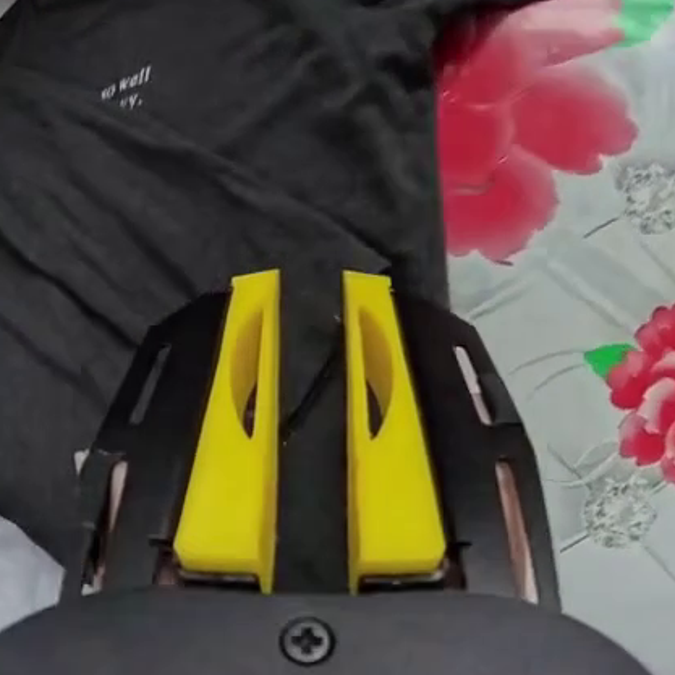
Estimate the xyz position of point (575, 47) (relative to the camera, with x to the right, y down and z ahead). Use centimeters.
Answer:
(12.0, -13.6, 17.8)

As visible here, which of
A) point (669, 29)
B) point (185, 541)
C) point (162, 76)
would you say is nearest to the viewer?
point (185, 541)

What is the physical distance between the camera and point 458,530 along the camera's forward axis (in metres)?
0.07

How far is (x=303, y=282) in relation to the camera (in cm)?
21.5

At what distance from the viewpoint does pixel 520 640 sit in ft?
0.16

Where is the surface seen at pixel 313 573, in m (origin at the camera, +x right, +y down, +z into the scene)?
(-0.010, 0.114, 0.205)

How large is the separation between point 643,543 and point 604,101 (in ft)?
0.65

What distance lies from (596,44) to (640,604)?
0.856 feet

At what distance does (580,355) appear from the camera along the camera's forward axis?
0.593ft

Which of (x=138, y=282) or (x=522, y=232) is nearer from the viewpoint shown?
(x=522, y=232)

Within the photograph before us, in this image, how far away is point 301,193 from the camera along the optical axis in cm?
21.6

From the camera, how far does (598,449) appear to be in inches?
6.94

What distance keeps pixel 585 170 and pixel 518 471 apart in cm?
16.4

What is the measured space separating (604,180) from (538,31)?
0.273 feet

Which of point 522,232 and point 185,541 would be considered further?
point 522,232

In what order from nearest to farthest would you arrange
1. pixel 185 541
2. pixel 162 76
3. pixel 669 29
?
pixel 185 541, pixel 669 29, pixel 162 76

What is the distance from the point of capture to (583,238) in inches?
7.11

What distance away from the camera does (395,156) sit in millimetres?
194

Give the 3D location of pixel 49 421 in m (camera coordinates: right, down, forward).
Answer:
(-0.191, 0.061, 0.265)

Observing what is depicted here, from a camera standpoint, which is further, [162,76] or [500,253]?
[162,76]

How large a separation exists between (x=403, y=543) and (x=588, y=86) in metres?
0.21

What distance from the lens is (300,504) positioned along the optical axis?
21.0 centimetres

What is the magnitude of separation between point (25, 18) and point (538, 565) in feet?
1.79
